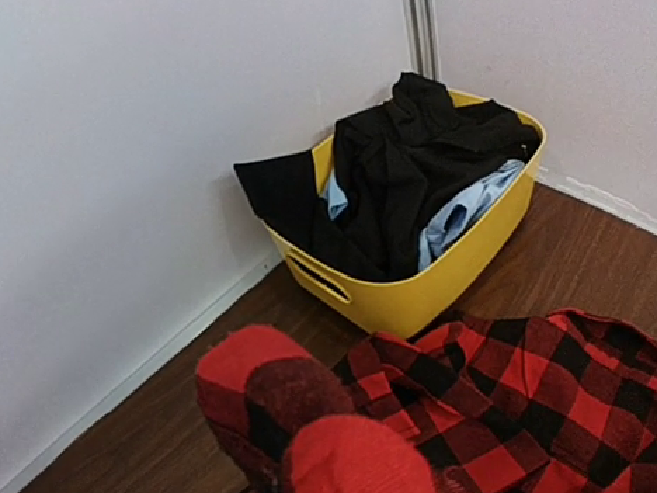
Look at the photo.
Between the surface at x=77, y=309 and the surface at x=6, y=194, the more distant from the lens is the surface at x=77, y=309.
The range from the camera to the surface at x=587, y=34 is forty-seven centimetres.
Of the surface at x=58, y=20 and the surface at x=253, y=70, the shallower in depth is the surface at x=58, y=20.
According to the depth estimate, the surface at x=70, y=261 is forty-one centimetres from the camera.
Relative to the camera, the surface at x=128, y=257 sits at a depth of forty-six centimetres.
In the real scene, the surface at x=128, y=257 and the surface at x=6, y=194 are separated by fifteen centimetres, point to point.
